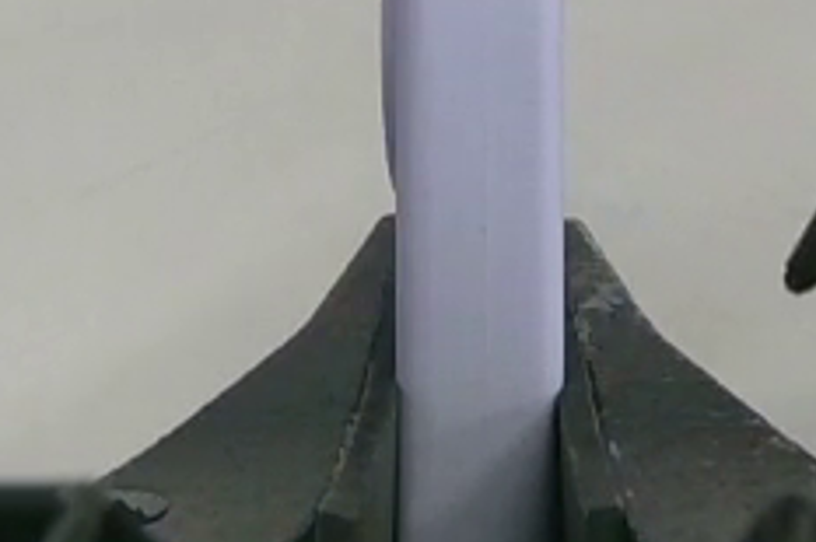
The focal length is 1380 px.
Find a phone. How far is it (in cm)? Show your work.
Pixel: (481, 26)
Endpoints: (397, 339), (562, 339)
Size in the image = 562 − 397 = 165 px
Actual size ≈ 1.2 cm
Depth = focal length × actual size / size in the image = 1380 × 1.2 / 165 = 10.0 cm
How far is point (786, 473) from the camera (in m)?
0.079
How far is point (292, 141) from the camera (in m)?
0.632
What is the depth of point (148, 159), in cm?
62.1
